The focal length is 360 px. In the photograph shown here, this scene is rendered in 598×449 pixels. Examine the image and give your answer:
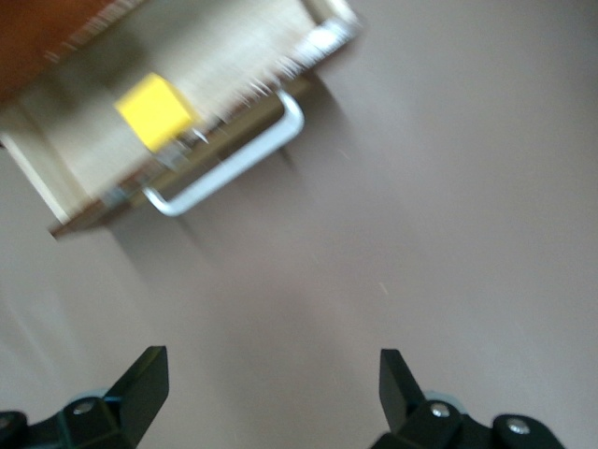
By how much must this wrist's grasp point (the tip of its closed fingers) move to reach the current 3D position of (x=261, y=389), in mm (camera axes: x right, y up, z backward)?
(-47, -176, -356)

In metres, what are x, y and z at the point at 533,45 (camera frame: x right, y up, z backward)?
(0.298, 0.232, -0.461)

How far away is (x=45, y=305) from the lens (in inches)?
20.94

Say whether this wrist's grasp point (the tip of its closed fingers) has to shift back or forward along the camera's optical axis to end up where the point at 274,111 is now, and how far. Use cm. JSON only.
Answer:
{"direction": "forward", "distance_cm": 19.1}

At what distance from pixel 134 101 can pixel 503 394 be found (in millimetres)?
577

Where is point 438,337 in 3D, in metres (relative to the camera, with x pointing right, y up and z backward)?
(0.189, -0.153, -0.496)

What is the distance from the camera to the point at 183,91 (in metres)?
0.365

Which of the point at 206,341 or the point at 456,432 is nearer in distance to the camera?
the point at 456,432

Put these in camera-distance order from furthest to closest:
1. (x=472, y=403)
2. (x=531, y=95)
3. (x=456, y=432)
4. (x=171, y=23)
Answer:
(x=472, y=403) → (x=531, y=95) → (x=171, y=23) → (x=456, y=432)

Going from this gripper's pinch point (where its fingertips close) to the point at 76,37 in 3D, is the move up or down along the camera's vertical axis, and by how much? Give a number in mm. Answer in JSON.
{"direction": "up", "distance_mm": 207}

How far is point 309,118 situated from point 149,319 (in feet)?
1.200

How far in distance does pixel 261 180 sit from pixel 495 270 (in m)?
0.340

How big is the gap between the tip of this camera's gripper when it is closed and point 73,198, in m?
0.301

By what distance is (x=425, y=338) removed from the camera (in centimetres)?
49.8

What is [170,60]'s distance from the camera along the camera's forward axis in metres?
0.362

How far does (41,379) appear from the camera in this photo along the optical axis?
21.34 inches

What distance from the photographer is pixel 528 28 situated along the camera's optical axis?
46.0 centimetres

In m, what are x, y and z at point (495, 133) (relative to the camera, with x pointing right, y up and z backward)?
(0.255, 0.122, -0.472)

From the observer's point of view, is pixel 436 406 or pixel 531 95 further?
pixel 531 95

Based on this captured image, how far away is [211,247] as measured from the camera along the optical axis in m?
0.509

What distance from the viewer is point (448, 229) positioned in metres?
0.485

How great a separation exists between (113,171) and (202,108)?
0.378 feet

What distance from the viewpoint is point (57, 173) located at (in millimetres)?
356

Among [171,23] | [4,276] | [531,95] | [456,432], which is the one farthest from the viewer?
[4,276]

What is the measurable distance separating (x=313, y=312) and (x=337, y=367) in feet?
0.280

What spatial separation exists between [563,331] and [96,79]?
2.122 ft
